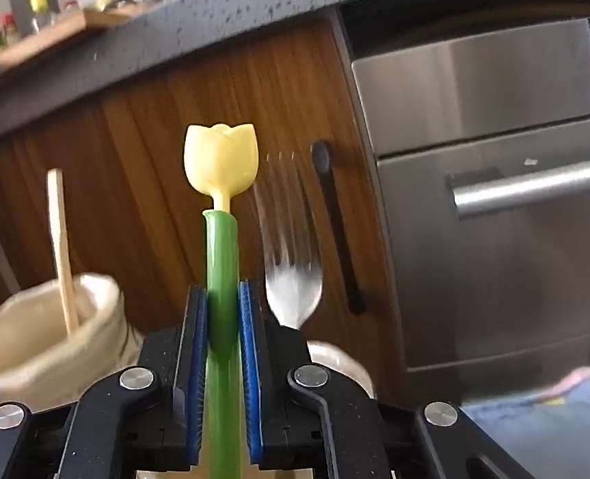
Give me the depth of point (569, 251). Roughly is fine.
I'd estimate 31 cm.

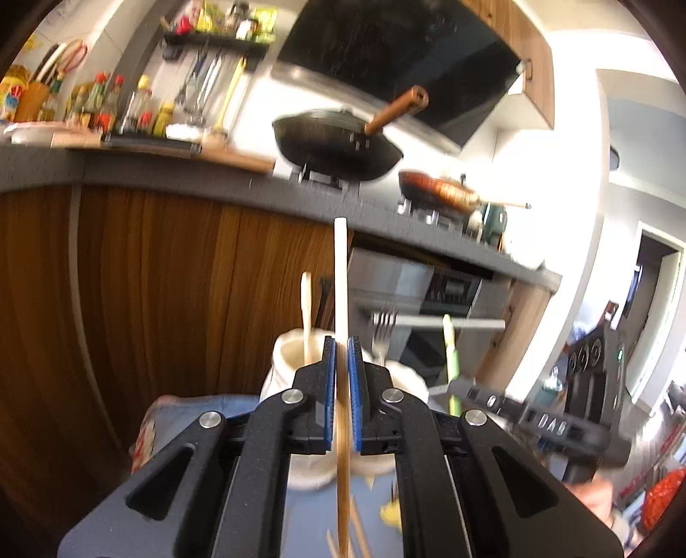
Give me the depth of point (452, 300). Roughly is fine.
I'd estimate 60 cm.

